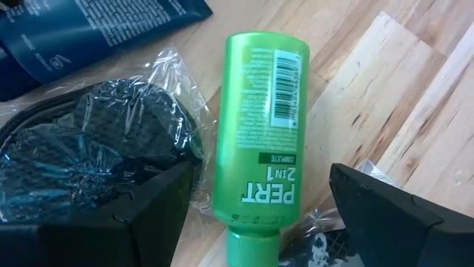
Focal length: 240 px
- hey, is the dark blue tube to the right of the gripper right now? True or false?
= False
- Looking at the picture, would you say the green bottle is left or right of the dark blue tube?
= right
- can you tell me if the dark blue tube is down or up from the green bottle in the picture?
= up
